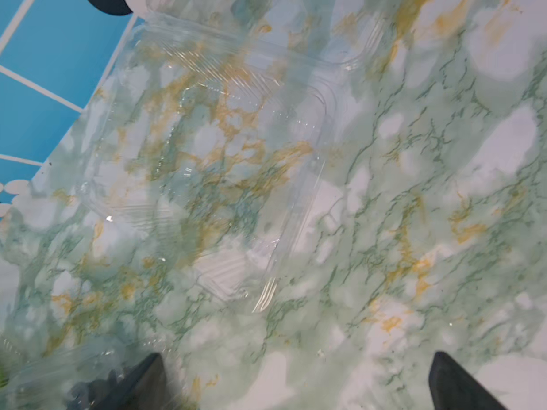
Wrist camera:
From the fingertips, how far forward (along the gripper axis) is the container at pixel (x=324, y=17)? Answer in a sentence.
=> It's 185 mm.
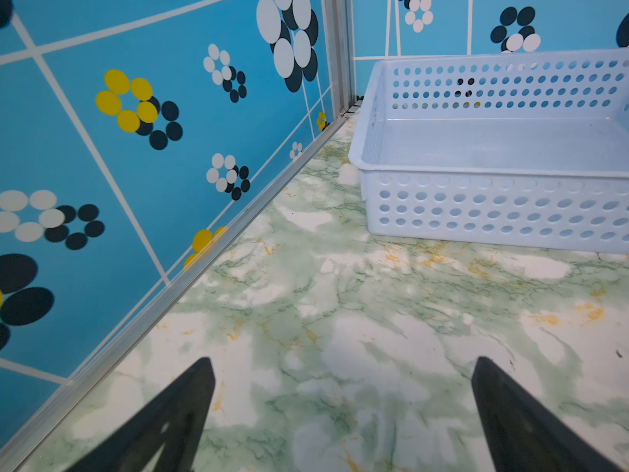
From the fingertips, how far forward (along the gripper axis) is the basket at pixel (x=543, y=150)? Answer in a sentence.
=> It's 274 mm.
